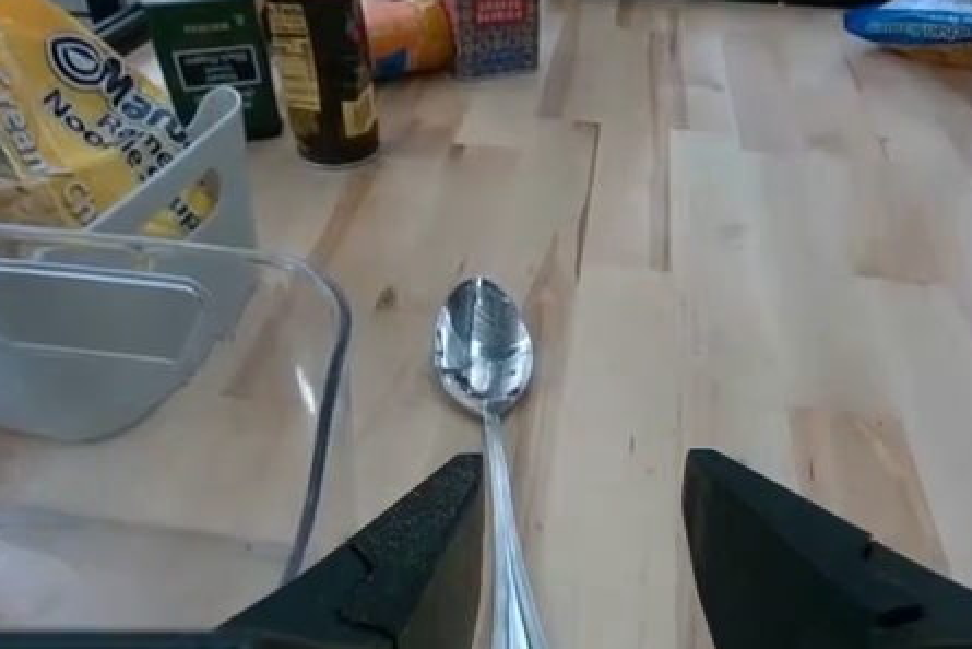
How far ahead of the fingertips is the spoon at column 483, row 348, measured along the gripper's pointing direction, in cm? 15.9 centimetres
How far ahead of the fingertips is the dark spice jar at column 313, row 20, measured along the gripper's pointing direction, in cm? 29.2 centimetres
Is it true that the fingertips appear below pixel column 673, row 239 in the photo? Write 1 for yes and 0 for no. 1
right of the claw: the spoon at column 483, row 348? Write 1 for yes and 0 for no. 0
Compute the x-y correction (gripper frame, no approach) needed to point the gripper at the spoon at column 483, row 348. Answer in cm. left by 2.5 centimetres, down by 3.4 centimetres
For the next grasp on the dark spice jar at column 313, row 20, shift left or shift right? left
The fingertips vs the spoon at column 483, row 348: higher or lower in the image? lower
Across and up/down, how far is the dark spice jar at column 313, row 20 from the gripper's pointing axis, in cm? left by 11.6 centimetres, up by 9.3 centimetres
